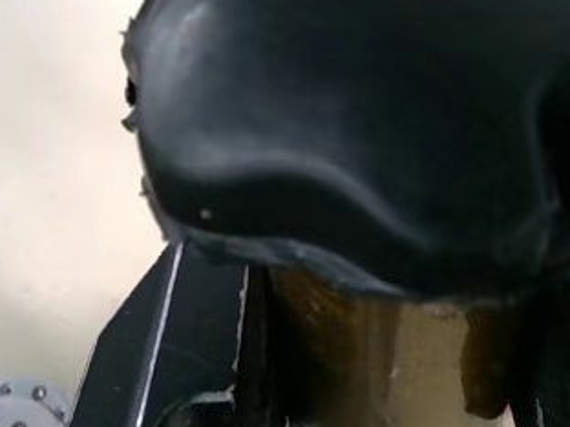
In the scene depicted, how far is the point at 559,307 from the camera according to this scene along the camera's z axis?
6.7cm

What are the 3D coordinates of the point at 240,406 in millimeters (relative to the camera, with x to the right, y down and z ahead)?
(-4, 16, 61)

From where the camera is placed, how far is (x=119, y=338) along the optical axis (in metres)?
0.065

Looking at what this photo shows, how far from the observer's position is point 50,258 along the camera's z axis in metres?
0.458

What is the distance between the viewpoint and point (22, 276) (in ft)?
1.480

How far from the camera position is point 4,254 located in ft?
1.529

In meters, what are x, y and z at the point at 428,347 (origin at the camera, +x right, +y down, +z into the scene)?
(0.013, 0.012, 0.066)

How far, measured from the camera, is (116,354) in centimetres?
6.4

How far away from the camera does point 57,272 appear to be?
0.449 m

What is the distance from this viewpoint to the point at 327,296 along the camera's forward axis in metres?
0.063

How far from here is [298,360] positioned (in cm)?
7.2
